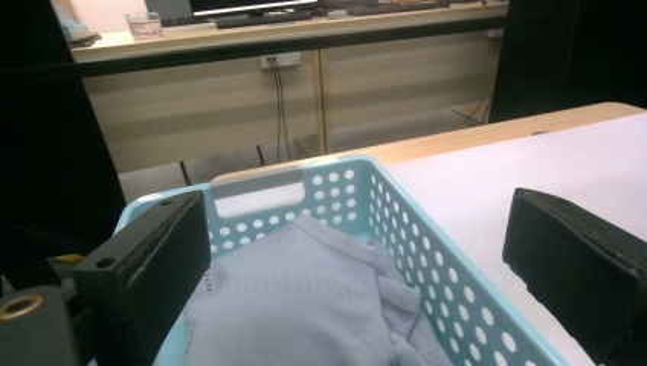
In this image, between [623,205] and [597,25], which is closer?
[623,205]

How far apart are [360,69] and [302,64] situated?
28.7 cm

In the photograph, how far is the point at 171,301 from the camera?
0.073 metres

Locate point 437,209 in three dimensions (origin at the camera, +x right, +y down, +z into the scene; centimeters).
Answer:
(12.5, 3.0, 36.6)

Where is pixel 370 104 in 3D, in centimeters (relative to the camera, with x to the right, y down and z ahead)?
(22.8, -38.8, 163.8)

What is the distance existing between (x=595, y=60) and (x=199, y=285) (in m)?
1.623

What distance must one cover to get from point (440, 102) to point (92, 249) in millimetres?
1691

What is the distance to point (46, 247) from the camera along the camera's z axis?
1.075m

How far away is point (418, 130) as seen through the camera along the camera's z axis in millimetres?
2139

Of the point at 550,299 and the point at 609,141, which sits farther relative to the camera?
the point at 609,141

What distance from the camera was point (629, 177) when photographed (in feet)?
1.306

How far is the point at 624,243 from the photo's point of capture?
0.065 m

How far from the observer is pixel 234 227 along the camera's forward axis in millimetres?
300

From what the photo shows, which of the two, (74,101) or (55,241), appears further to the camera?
(55,241)

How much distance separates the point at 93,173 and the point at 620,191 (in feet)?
4.053

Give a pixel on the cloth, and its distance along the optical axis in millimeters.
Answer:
[305,304], 198 millimeters

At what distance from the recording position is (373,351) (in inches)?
7.21

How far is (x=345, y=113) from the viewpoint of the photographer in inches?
63.61
